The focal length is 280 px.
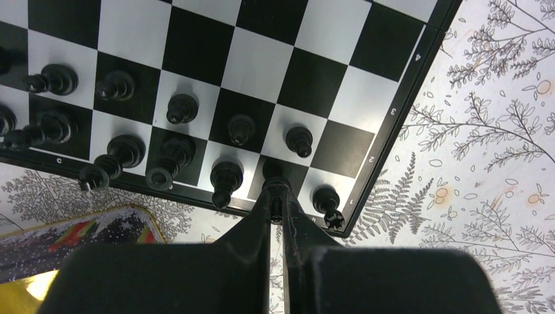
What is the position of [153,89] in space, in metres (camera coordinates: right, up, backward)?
(-0.068, 0.038, -0.151)

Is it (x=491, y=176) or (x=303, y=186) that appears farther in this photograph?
(x=491, y=176)

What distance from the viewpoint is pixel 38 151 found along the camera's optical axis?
15.9 centimetres

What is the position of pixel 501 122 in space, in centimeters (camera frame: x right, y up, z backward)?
(15.3, 2.6, -19.3)

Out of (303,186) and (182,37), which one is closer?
(182,37)

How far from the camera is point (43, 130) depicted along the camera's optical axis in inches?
5.52

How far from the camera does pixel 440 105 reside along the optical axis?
7.29 inches

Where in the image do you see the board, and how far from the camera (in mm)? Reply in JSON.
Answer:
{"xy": [262, 52], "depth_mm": 148}

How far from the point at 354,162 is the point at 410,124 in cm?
4.9

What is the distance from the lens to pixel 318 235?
8.4cm

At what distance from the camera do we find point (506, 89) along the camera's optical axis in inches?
7.26

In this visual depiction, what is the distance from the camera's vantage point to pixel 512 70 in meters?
0.18

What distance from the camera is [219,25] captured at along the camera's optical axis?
142 mm

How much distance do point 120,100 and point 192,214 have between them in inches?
3.56

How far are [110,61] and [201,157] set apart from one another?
0.07 metres

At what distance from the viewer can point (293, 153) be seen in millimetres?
172

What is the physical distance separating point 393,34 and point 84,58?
0.16 metres

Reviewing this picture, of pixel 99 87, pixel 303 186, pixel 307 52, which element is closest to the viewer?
pixel 99 87
